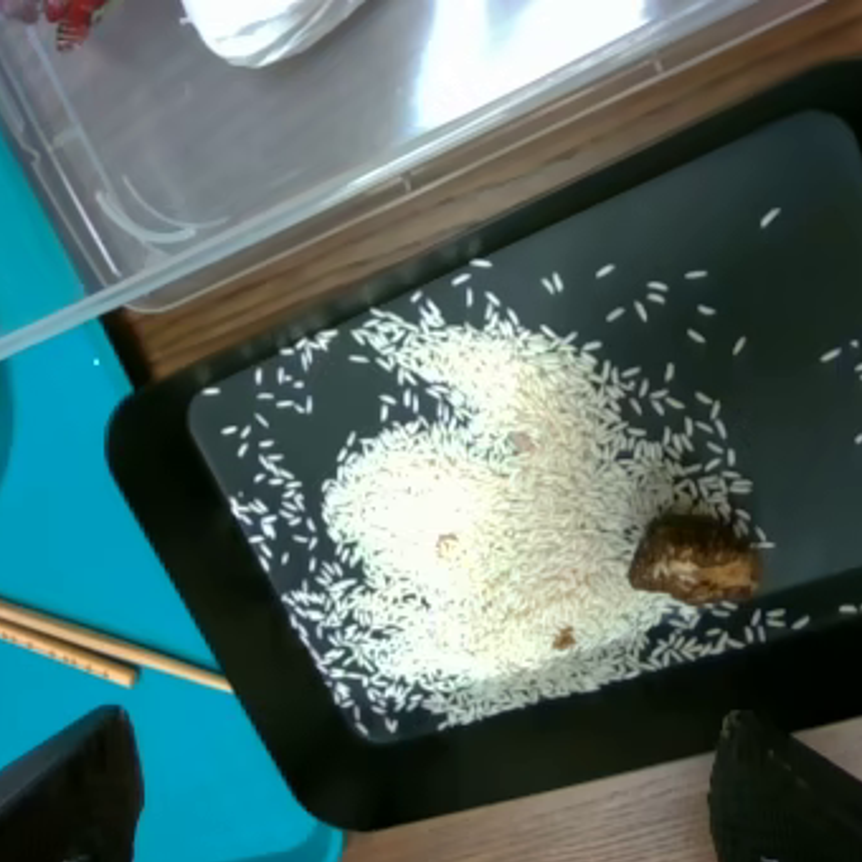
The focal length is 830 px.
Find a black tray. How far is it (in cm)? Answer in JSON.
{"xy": [830, 150], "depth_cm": 24.3}
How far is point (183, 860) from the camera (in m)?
0.396
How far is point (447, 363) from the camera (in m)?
0.289
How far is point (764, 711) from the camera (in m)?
0.285
